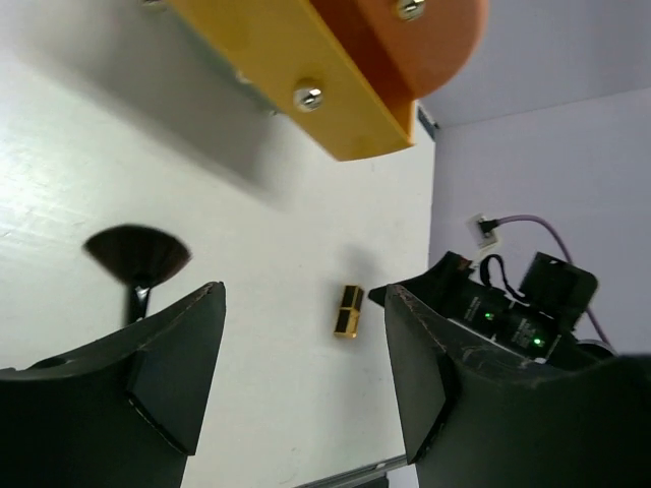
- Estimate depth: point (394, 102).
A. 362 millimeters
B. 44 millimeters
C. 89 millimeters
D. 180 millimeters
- A. 362 millimeters
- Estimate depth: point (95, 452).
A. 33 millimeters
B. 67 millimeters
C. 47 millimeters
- B. 67 millimeters
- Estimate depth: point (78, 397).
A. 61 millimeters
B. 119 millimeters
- A. 61 millimeters
